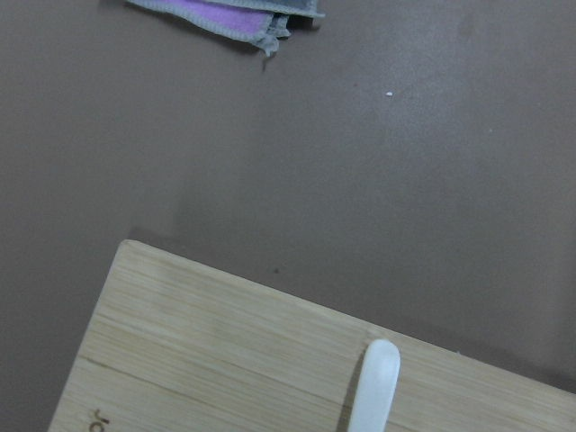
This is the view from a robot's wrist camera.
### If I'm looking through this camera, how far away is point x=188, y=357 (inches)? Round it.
about 8 in

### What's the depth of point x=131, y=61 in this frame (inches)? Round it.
about 10 in

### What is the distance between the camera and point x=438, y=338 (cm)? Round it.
about 23 cm

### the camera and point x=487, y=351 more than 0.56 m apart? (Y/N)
N

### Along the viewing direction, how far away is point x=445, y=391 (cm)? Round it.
about 21 cm

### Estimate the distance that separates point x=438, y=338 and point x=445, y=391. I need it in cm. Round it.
about 3 cm

